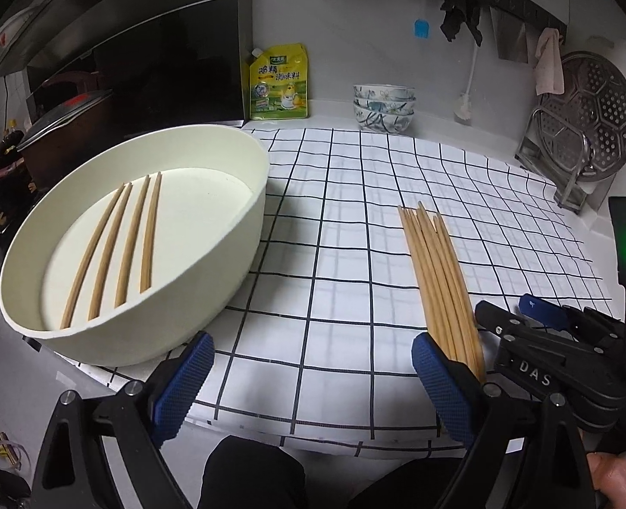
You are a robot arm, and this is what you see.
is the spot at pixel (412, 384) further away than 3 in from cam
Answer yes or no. yes
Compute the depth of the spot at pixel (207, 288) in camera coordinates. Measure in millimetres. 142 mm
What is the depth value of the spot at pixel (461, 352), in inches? 6.5 in
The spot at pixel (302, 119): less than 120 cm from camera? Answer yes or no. yes
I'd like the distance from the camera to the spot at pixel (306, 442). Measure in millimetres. 129 mm
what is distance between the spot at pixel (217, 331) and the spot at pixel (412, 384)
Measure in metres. 0.142 m
